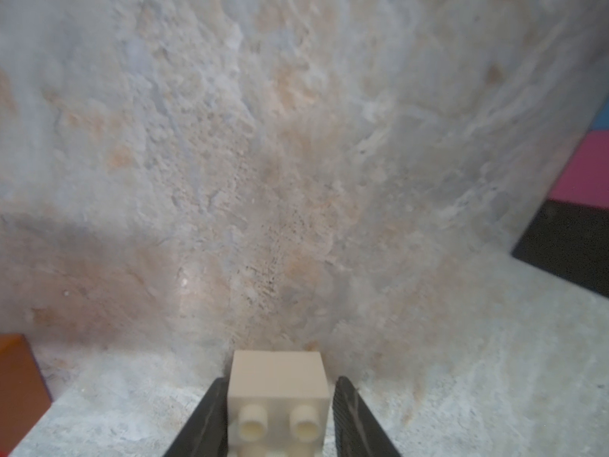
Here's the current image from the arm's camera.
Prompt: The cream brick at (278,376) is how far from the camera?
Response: 8.2 cm.

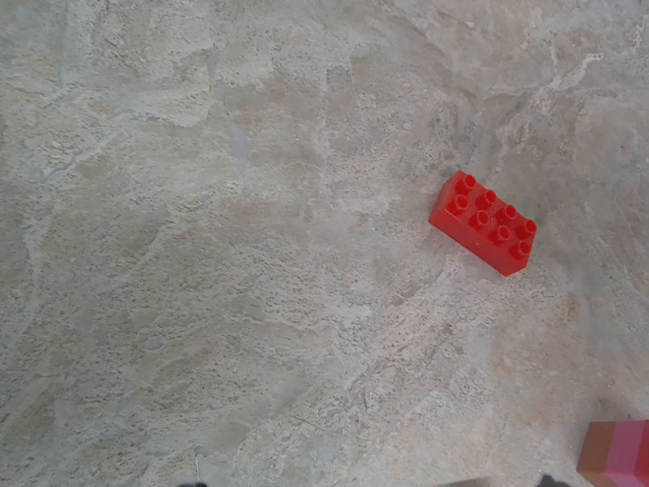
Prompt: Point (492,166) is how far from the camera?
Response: 29.7 cm.

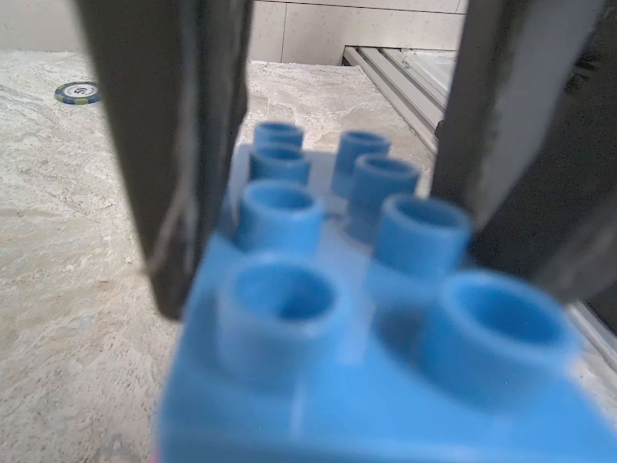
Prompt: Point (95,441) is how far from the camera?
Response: 10.8 cm.

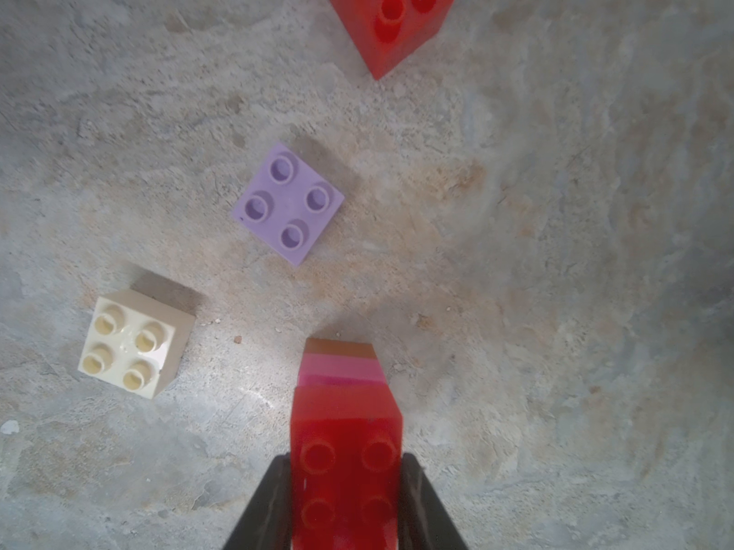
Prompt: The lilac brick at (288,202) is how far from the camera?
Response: 11.7 cm.

